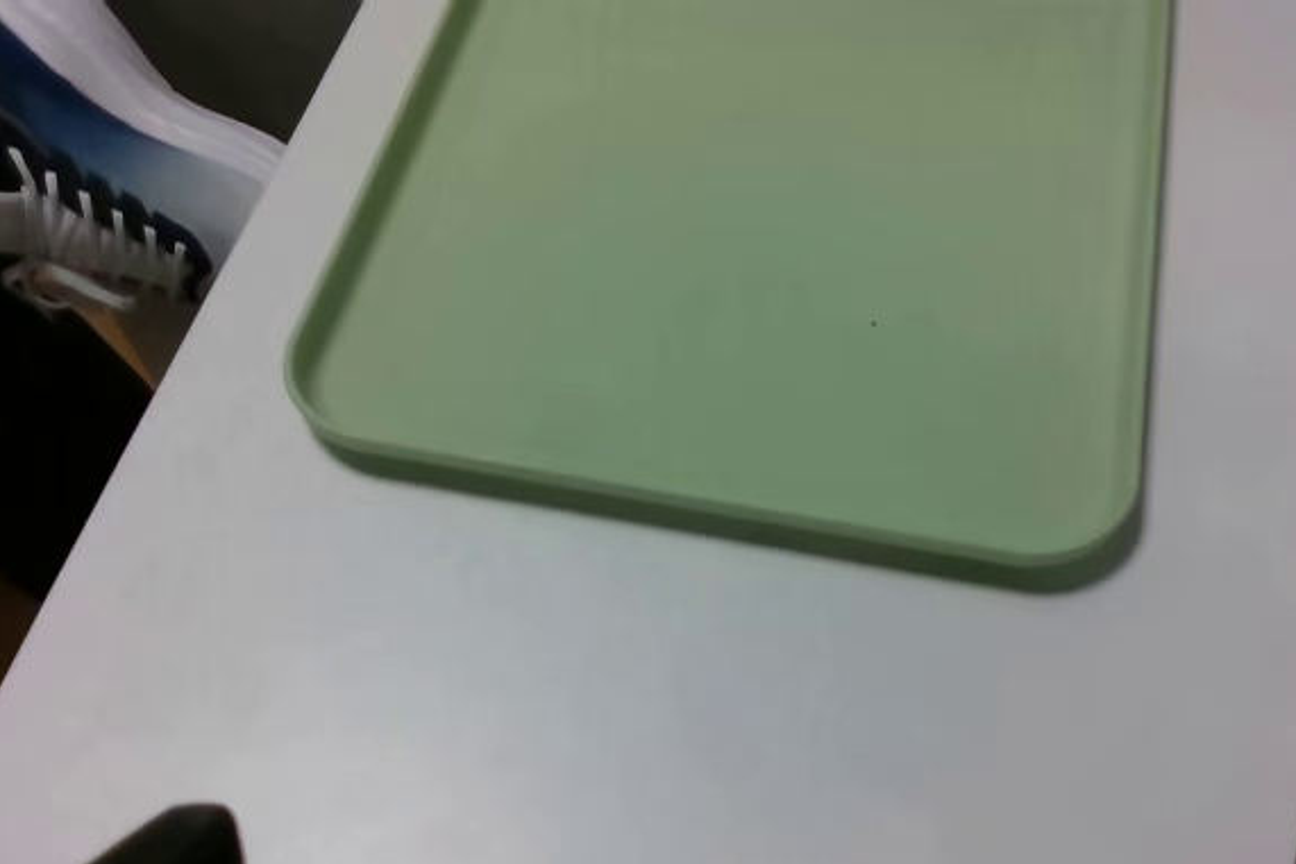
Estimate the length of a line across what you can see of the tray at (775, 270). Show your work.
Actual span ≈ 26.1 cm
Opposite edges: (342, 237), (1153, 288)
Apparent span = √((1153 - 342)² + (288 - 237)²) = 813 px
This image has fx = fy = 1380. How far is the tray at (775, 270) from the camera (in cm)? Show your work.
Distance from the camera = focal length · actual span / apparent span = 1380 · 26.1 / 813 = 44.3 cm
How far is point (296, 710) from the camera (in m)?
0.37
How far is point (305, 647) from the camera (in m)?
0.38
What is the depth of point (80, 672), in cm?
37.7
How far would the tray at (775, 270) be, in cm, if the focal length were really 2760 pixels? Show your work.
Distance from the camera = focal length · actual span / apparent span = 2760 · 26.1 / 813 = 88.6 cm
